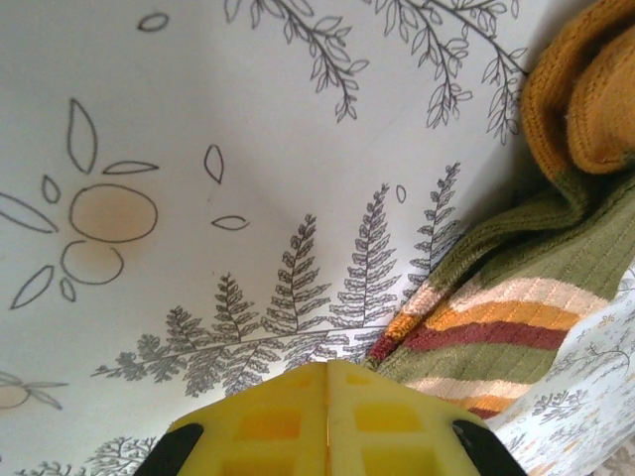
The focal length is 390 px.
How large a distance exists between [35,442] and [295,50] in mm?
95

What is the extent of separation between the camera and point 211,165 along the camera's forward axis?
6.5cm

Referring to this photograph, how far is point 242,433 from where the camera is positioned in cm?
6.5

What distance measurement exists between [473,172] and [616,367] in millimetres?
283

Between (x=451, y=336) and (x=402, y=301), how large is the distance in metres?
0.02

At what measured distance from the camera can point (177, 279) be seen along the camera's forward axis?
0.245 ft

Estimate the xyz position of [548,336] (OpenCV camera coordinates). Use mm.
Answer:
(86, 37, 145)

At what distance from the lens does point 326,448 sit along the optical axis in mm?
59

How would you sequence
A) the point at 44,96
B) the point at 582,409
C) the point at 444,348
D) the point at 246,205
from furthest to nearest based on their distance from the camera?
1. the point at 582,409
2. the point at 444,348
3. the point at 246,205
4. the point at 44,96

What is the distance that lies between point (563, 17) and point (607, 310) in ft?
0.58

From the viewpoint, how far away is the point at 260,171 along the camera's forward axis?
0.229 feet

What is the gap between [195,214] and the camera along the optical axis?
69mm

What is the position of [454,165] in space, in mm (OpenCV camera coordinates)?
(32, -17, 91)

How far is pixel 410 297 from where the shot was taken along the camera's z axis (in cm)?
11.3

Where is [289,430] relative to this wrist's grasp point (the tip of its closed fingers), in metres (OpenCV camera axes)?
(-0.007, 0.000, -0.025)

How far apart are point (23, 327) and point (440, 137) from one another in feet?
0.29

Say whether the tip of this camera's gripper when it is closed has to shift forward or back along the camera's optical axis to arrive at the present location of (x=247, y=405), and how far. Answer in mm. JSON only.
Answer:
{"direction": "back", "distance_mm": 22}

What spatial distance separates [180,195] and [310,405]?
1.72 inches

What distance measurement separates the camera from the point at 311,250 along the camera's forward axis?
0.282 ft

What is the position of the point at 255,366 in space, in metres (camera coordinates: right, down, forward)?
(-0.017, 0.033, 0.099)

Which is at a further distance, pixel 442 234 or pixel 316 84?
pixel 442 234

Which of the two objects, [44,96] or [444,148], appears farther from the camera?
[444,148]

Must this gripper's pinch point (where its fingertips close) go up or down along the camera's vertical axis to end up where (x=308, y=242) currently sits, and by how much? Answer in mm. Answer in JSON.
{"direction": "up", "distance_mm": 34}

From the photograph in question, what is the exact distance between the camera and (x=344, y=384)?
0.253 ft

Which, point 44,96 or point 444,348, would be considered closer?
point 44,96

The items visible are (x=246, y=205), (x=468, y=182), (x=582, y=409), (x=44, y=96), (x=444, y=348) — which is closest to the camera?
(x=44, y=96)

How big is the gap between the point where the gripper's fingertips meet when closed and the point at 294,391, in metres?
0.02
